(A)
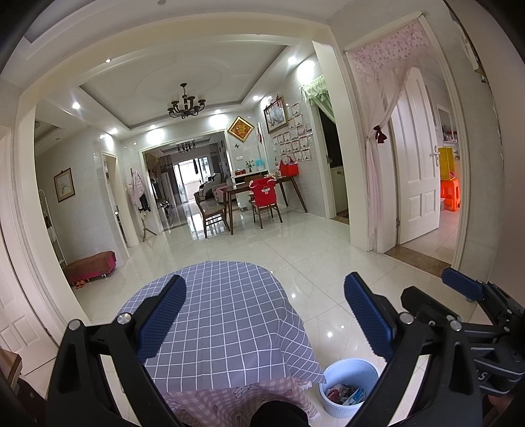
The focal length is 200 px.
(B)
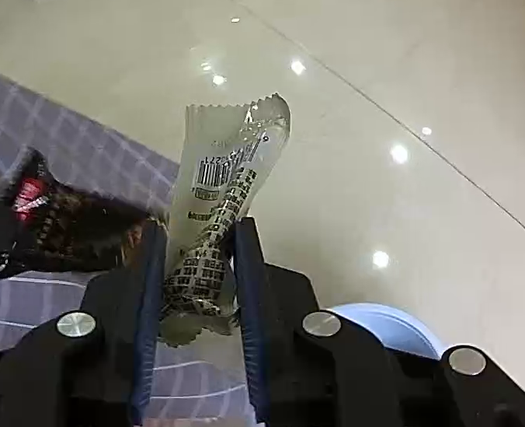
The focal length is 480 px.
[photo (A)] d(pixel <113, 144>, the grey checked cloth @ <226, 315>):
14 ft
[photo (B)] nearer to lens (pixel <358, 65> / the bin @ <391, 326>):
The bin @ <391, 326>
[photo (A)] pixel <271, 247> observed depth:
8 ft
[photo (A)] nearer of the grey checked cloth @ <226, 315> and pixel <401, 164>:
The grey checked cloth @ <226, 315>
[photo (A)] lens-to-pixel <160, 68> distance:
6 ft
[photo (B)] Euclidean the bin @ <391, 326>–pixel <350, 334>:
2 ft
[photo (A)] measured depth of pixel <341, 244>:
7 ft
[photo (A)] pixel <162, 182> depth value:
16 ft
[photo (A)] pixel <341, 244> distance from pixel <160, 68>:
10 ft
